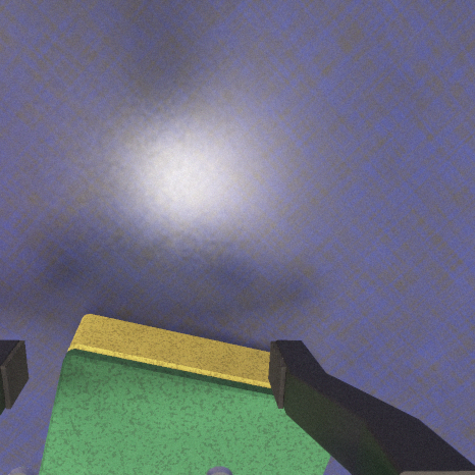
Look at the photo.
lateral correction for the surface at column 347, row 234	Right
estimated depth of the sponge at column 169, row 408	13.6 cm
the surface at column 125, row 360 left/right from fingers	0.9 cm to the left
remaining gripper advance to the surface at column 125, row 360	0.8 cm
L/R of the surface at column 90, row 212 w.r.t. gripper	Left
